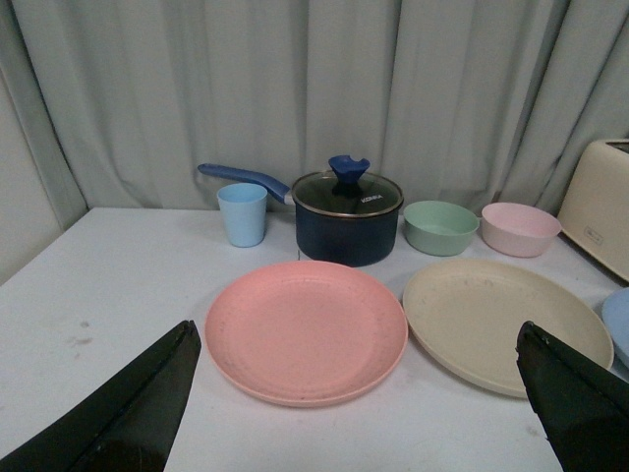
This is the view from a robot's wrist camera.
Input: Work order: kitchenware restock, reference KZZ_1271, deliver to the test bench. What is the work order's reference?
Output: KZZ_1271
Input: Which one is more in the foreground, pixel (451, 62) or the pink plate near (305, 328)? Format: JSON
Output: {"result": "pink plate near (305, 328)"}
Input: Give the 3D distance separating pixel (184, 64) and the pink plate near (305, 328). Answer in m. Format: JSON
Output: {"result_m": 0.423}
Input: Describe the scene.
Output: A white table stands in front of a grey curtain, with pink and beige plates lying on it. Behind them are a light blue cup, a dark blue lidded pot, and green and pink bowls. A cream appliance and part of a blue item are at the right edge, and two dark gripper fingers reach in from the bottom.
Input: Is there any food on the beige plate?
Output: No, it's empty.
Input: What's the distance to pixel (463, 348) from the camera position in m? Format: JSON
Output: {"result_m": 0.440}
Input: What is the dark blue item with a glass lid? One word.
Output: Pot
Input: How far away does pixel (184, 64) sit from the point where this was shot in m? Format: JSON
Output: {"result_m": 0.577}
